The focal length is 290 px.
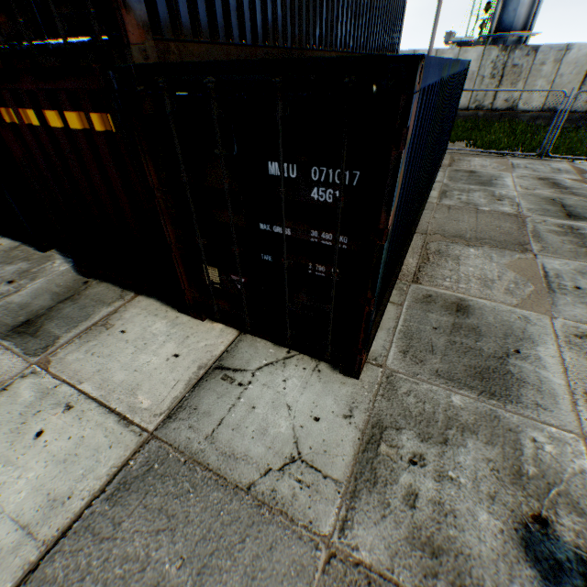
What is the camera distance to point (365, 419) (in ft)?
10.2

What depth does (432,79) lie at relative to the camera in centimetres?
269

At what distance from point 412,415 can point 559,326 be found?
2.81 m

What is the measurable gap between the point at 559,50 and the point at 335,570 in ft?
76.4

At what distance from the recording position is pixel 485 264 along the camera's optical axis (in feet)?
17.9

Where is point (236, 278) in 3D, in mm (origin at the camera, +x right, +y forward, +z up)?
(-697, 3568, 184)

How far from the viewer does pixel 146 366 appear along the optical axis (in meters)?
3.72

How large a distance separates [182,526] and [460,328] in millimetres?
3963

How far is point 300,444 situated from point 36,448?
264cm

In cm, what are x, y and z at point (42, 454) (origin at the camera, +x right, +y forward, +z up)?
(-247, 289, -159)

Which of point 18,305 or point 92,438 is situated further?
point 18,305

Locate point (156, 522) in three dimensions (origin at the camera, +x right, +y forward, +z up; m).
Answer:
(-1.14, 2.44, -1.90)

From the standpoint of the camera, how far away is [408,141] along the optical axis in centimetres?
210

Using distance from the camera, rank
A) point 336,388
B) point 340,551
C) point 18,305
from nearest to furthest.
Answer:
point 340,551, point 336,388, point 18,305

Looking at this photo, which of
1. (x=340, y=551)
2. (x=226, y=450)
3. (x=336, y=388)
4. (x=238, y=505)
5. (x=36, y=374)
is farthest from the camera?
(x=36, y=374)

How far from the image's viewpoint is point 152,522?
2.44 metres

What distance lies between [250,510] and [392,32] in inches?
529

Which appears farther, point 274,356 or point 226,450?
point 274,356

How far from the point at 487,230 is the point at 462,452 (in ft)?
17.9

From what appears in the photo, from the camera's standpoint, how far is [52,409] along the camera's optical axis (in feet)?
10.7

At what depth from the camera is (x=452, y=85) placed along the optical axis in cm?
579

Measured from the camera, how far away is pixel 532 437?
115 inches

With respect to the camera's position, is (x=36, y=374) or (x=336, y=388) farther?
(x=36, y=374)
